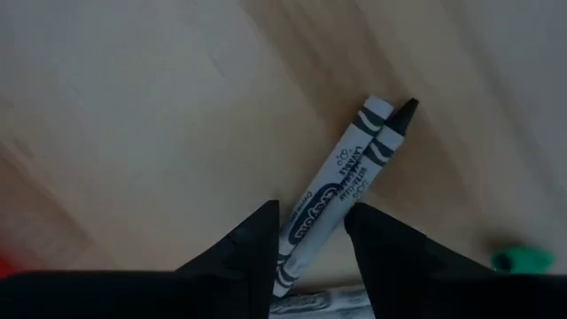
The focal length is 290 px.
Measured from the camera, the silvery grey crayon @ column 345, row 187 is 4 in away.
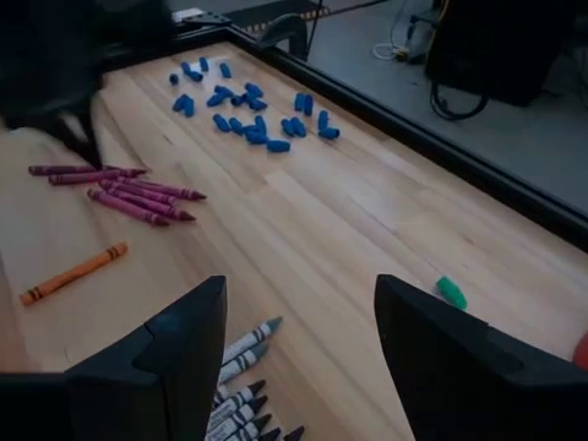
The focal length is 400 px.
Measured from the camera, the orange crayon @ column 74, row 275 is 11 in away.
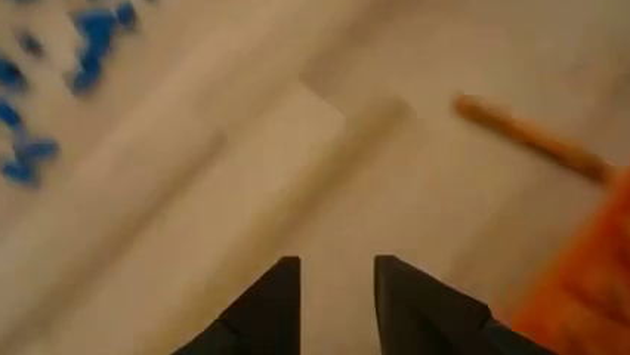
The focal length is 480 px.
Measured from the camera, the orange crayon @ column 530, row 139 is 10 in away.
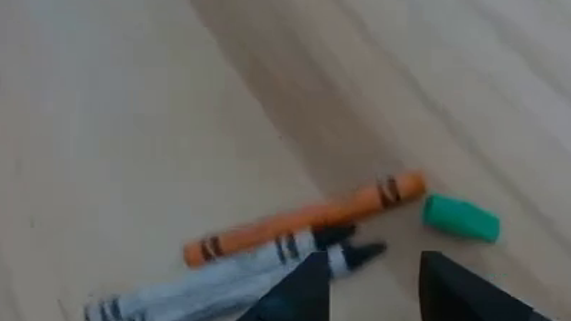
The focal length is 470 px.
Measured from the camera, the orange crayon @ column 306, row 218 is 6 in away.
